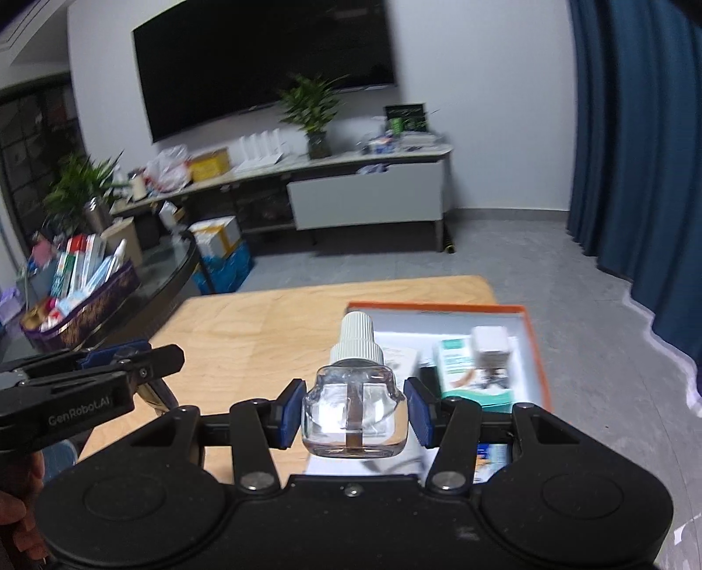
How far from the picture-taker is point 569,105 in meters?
1.140

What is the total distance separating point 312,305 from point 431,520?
1.608ft

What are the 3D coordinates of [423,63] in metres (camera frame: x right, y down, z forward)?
(0.327, -1.147, 1.197)

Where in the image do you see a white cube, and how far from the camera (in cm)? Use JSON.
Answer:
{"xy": [489, 339], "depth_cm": 32.2}

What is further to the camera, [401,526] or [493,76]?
[493,76]

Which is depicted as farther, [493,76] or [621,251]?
[493,76]

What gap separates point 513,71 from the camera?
3.665 feet

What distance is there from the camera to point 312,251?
5.190 ft

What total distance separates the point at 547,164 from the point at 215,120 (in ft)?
5.829

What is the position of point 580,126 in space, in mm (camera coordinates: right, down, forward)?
(1063, -848, 1080)

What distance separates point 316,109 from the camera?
1197mm

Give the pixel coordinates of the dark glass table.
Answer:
(175,272)

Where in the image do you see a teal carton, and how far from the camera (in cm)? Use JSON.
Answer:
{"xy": [466, 373], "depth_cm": 32.5}

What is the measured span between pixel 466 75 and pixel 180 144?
5.266 ft

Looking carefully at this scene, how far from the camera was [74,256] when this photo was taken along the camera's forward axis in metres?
0.517

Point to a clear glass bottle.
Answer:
(352,410)

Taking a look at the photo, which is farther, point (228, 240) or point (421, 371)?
point (228, 240)

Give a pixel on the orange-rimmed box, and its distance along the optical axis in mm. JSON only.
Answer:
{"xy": [528, 333], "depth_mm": 342}

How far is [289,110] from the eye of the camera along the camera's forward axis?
1235mm

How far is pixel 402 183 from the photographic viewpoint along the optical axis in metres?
1.189

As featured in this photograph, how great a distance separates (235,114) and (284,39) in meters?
0.472

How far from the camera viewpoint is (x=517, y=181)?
1.496 meters
